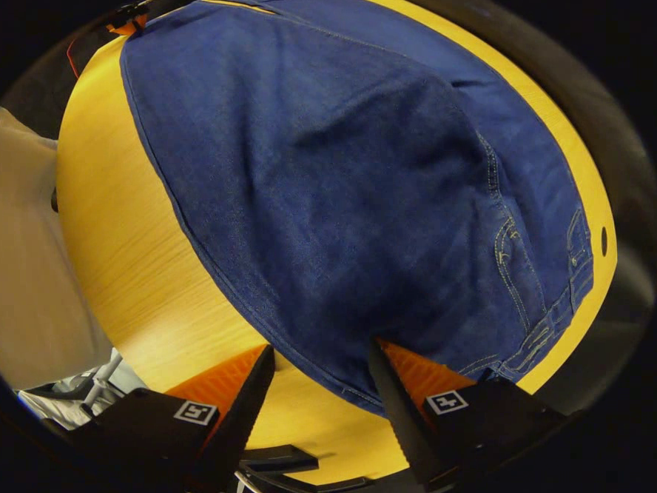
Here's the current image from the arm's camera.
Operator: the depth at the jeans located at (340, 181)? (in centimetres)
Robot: 12.7
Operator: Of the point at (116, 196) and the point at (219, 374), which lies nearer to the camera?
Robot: point at (219, 374)
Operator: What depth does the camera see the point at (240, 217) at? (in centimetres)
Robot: 11.9
